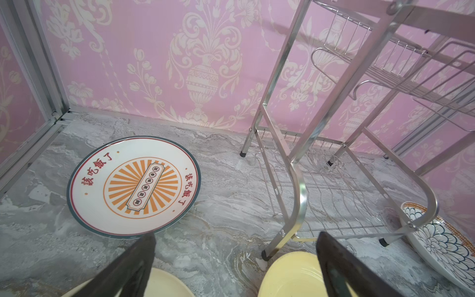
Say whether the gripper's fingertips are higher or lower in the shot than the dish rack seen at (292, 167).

lower

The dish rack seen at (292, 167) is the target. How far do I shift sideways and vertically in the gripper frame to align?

3.2 inches to the right and 1.8 inches down

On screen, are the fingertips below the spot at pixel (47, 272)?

no

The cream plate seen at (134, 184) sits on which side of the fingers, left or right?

left

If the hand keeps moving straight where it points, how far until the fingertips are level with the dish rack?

~5.4 inches

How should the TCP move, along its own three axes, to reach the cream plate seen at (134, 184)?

7.2 inches to the left, 4.1 inches down and 6.9 inches forward

